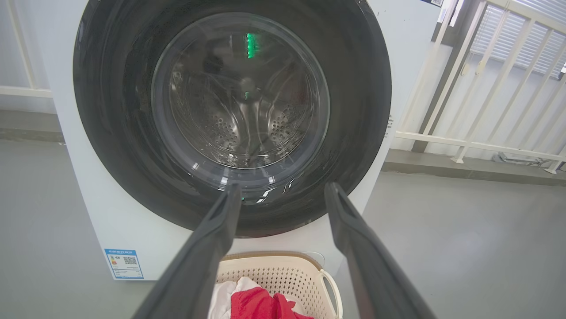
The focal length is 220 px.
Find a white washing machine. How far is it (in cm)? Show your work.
Location: (219, 93)
Edge pixels: (65, 140), (390, 140)
Apparent size = 390 - 65 = 325 px
True size ≈ 58.7 cm
Distance = focal length × true size / apparent size = 220 × 58.7 / 325 = 39.7 cm
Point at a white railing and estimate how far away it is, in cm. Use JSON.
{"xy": [496, 144], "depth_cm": 169.3}
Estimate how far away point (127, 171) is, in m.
0.354
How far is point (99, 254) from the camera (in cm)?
59.9
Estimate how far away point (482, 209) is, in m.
1.193
